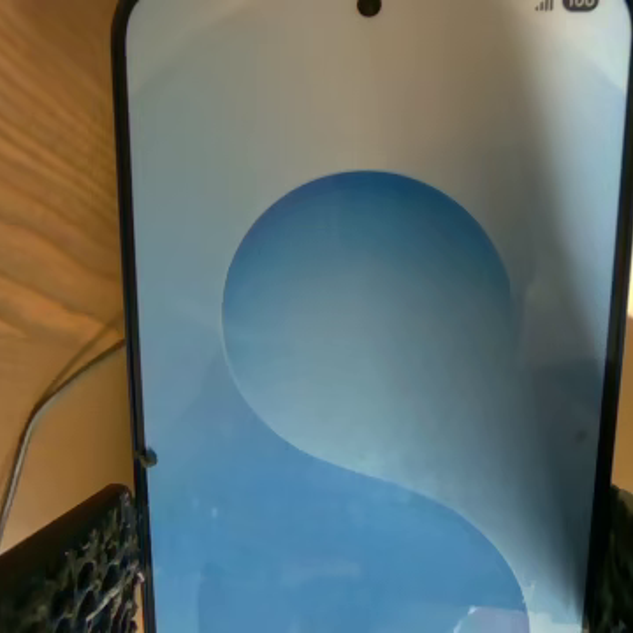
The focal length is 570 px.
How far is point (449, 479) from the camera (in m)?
0.090
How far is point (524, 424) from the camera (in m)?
0.087
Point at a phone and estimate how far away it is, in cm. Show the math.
Location: (378, 146)
Edges: (129, 316), (623, 316)
Apparent size = 623 - 129 = 494 px
Physical size ≈ 7.5 cm
Distance = focal length × physical size / apparent size = 570 × 7.5 / 494 = 8.7 cm
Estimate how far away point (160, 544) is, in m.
0.095
